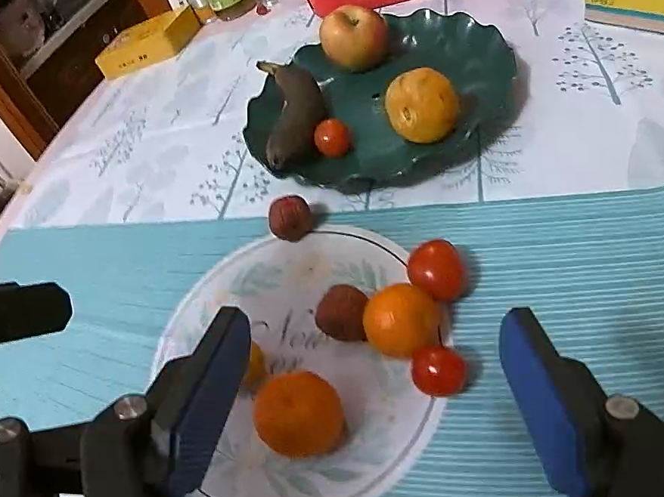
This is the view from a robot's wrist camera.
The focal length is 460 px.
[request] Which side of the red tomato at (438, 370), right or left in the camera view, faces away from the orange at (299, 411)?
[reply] right
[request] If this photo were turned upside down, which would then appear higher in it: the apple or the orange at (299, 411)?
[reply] the orange
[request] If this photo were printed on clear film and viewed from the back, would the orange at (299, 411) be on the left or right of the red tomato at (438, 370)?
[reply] right
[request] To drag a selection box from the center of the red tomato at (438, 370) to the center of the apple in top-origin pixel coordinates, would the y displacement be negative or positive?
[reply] negative
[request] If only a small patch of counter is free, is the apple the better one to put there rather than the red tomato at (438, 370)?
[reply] no
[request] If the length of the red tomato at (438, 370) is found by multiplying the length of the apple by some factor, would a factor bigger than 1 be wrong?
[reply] yes
